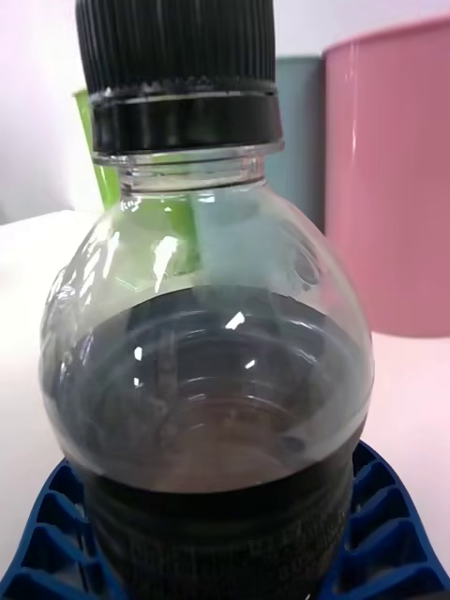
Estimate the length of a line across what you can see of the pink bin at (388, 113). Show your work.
Actual size ≈ 21.9 cm
Edge pixels: (387, 31), (387, 332)
Apparent size = 332 - 31 = 301 px
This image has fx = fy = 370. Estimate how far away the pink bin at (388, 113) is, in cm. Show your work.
Depth = focal length × actual size / apparent size = 370 × 21.9 / 301 = 26.9 cm
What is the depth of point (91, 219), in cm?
87.1
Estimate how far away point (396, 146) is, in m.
0.256
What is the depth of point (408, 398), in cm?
25.5
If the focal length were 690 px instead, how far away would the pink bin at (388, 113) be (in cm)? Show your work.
Depth = focal length × actual size / apparent size = 690 × 21.9 / 301 = 50.2 cm
